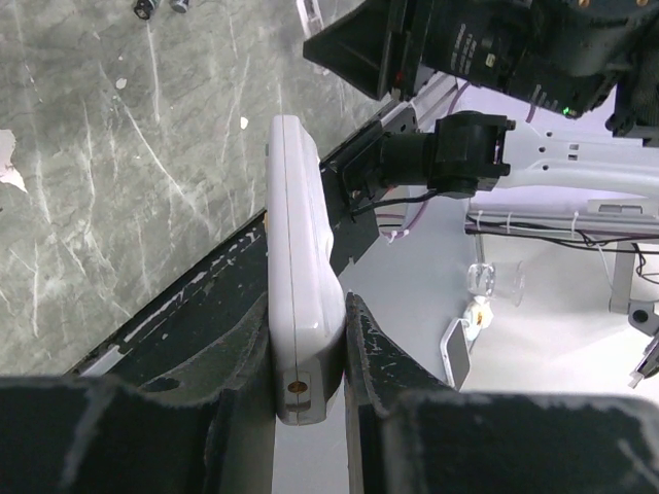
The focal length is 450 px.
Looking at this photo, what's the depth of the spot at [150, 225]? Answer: The distance between the lens and the spot at [150, 225] is 12.1 in.
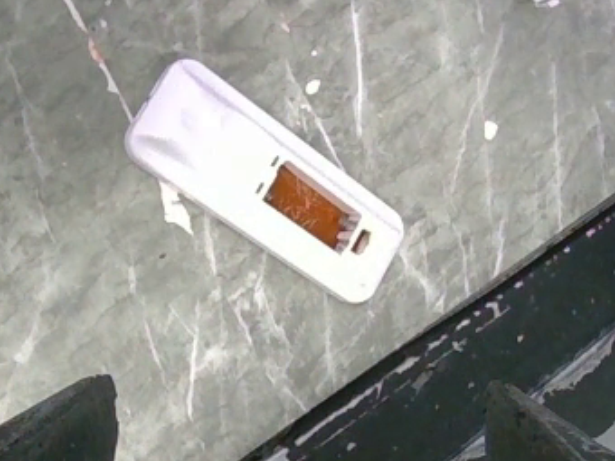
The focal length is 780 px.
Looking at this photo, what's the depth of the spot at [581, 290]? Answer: The distance between the lens and the spot at [581, 290] is 17.6 in.
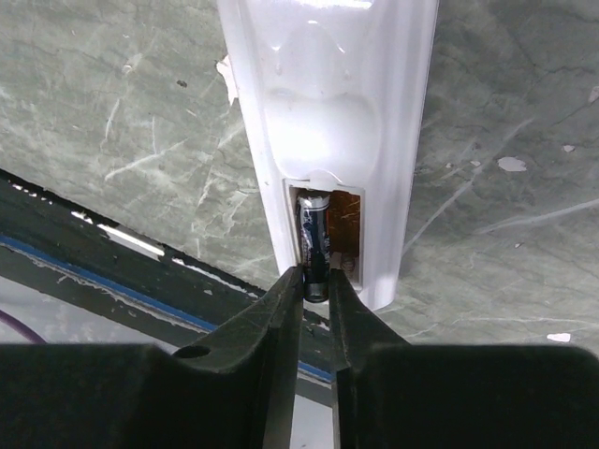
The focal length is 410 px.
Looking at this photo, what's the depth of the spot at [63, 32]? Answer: The distance between the lens and the spot at [63, 32] is 5.1 in.
